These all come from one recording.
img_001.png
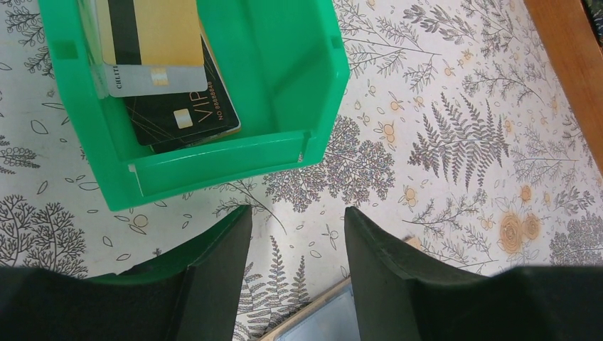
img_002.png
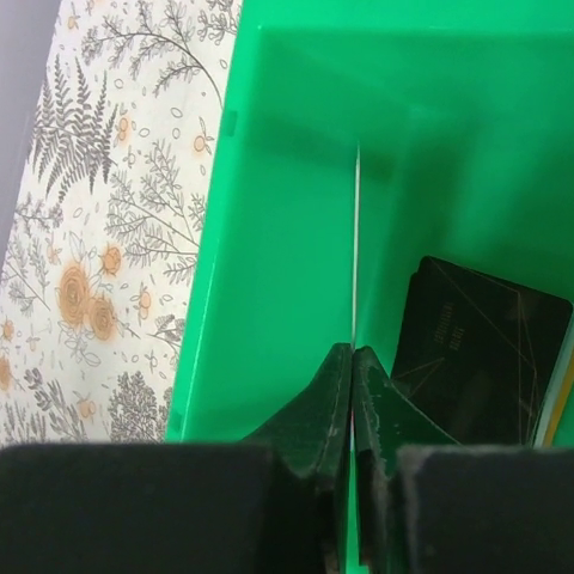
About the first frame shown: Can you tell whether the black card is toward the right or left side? left
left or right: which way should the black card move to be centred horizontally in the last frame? left
